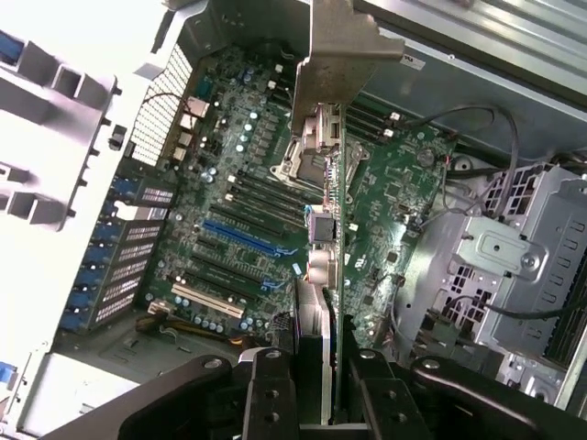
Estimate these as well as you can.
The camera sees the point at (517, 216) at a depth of 36.8 cm.
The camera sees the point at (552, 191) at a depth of 35.4 cm.
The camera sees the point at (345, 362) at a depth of 11.5 cm.
